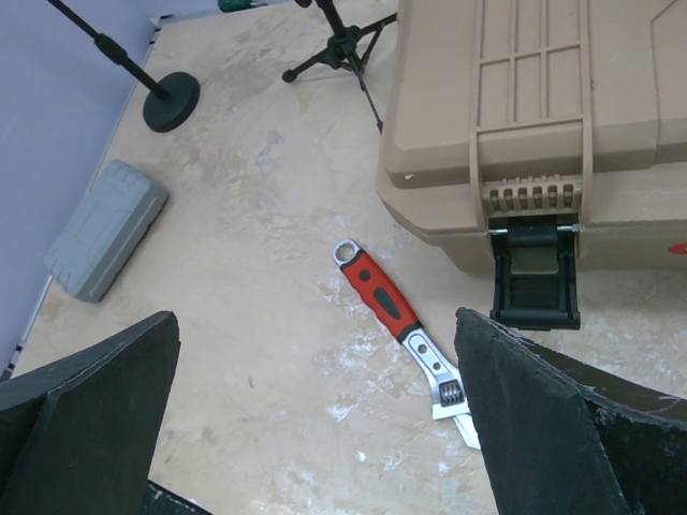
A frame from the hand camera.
does the spot at pixel 402,26 exceed 0.6 metres in distance from the camera
(A) No
(B) Yes
A
does the spot at pixel 574,442 exceed 0.13 metres in distance from the camera
(A) No
(B) Yes
A
does the spot at pixel 216,116 exceed 1 metre in distance from the camera
(A) No
(B) Yes
A
does the spot at pixel 637,313 exceed 0.8 metres in distance from the camera
(A) Yes
(B) No
B
does the spot at pixel 337,344 exceed 0.31 metres in distance from the camera
(A) No
(B) Yes
B
does the spot at pixel 309,245 exceed 0.26 metres in distance from the camera
(A) Yes
(B) No
A
